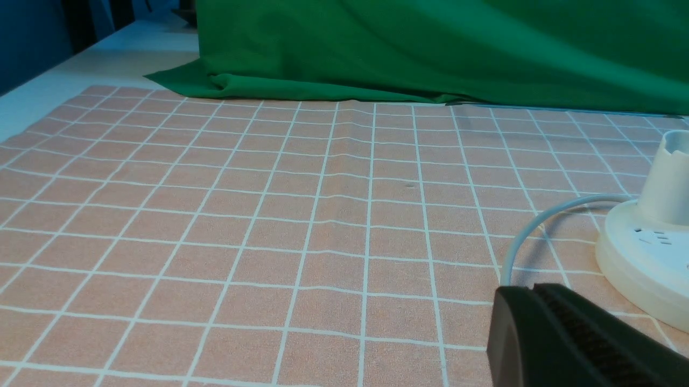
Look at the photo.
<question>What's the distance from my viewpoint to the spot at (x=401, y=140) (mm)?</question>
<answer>548</answer>
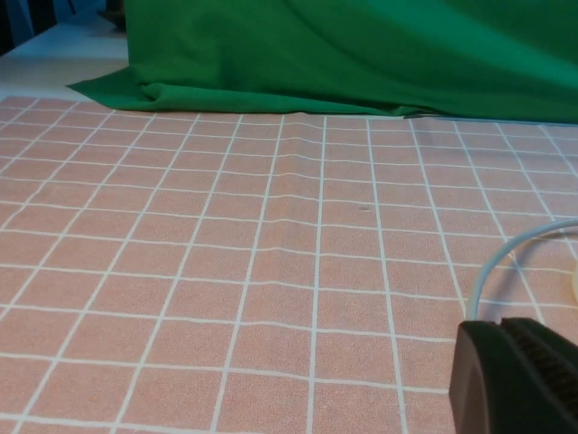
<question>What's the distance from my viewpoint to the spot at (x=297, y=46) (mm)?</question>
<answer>630</answer>
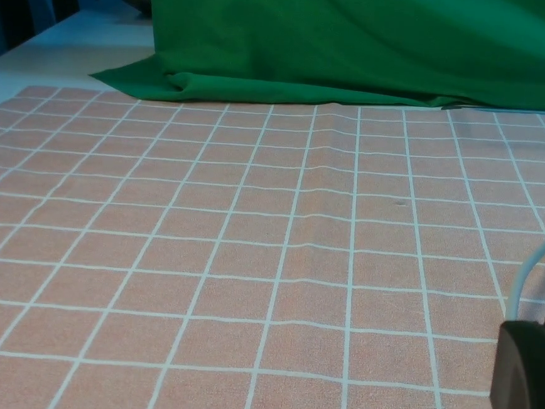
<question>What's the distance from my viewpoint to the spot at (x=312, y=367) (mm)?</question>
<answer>310</answer>
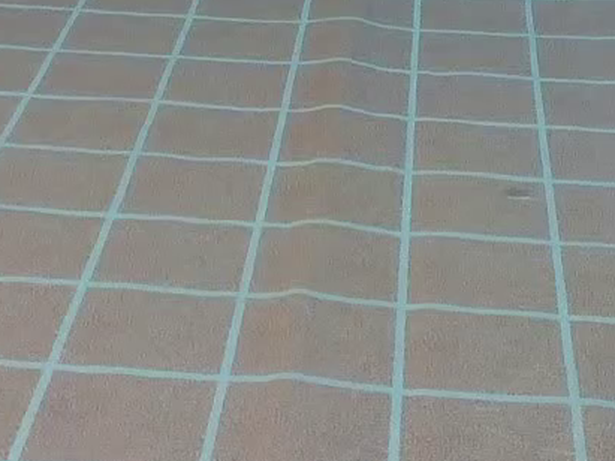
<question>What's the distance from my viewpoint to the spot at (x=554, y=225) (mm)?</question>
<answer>444</answer>
